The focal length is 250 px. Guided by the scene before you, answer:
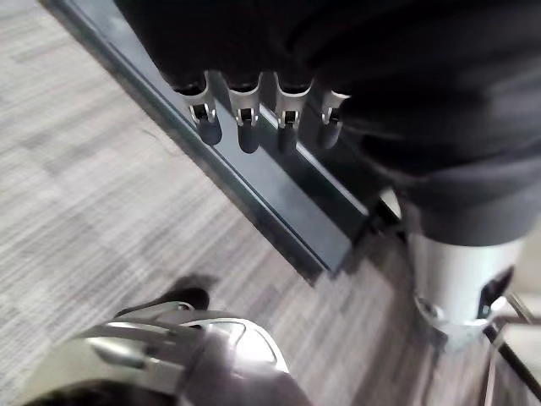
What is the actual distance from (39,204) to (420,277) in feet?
2.285

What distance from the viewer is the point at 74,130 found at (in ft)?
1.965

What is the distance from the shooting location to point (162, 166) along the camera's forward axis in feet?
2.156

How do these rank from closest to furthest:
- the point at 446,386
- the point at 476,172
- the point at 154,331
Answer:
the point at 476,172, the point at 154,331, the point at 446,386

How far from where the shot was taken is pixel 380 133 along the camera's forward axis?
0.072 m

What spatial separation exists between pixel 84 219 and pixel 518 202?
68.2cm

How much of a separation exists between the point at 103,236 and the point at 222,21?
2.038ft

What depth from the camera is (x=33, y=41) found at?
619 millimetres

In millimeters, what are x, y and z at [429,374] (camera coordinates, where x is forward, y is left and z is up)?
(772, -451, -487)

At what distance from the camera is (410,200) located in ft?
0.277

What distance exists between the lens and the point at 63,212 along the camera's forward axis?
0.543m

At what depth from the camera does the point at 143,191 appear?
0.619 meters

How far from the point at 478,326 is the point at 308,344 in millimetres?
614

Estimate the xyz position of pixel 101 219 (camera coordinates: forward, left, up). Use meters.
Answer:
(0.567, 0.388, -0.019)

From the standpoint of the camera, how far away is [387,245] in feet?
2.844

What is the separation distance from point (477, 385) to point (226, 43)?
3.890ft

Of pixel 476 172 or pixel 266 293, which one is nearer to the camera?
pixel 476 172

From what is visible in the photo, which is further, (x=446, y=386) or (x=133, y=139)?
(x=446, y=386)

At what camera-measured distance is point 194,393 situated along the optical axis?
0.130m

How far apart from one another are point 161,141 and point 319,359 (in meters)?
0.688

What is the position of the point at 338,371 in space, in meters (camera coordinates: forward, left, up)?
(0.659, -0.152, -0.409)

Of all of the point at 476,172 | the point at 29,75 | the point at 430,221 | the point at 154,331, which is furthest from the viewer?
the point at 29,75

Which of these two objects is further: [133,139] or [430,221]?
[133,139]
